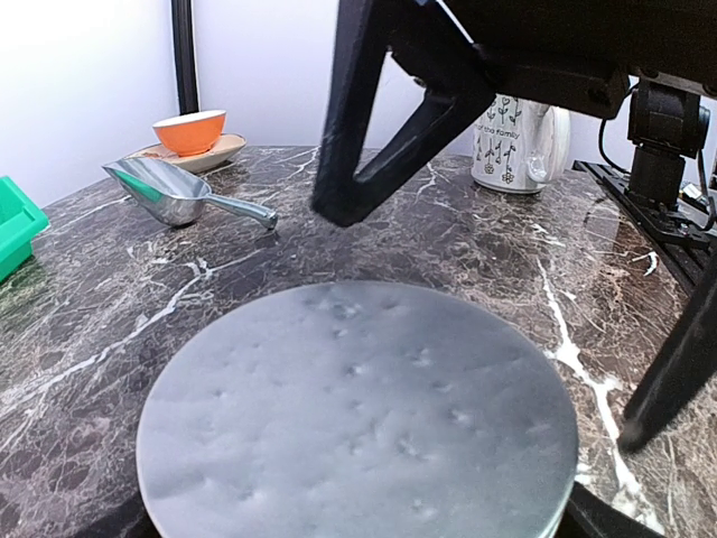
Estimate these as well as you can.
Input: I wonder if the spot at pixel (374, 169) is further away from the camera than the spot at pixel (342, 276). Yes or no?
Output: No
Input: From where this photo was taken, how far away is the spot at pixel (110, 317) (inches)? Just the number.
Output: 7.8
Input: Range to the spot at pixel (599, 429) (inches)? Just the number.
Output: 4.9
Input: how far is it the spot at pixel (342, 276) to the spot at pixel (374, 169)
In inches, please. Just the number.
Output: 5.0
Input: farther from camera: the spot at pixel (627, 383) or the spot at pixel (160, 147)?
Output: spot at pixel (160, 147)
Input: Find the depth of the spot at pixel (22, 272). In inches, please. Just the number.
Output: 9.9
